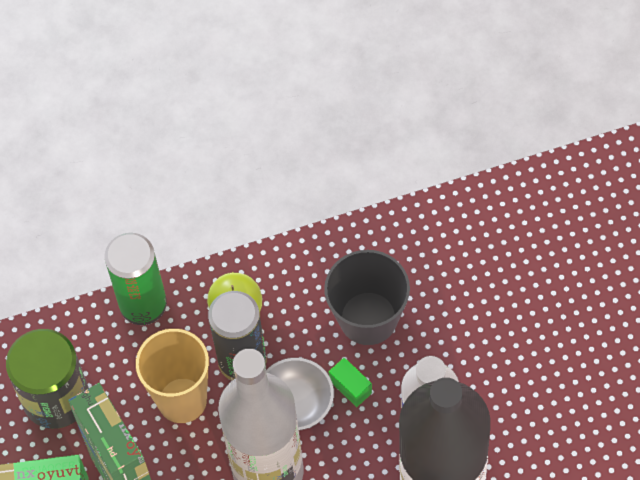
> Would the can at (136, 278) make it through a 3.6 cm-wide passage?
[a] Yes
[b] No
[b] No
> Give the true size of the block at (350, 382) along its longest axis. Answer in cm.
5 cm
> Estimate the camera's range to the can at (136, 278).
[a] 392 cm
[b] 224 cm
[b] 224 cm
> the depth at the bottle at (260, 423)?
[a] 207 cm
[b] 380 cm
[a] 207 cm
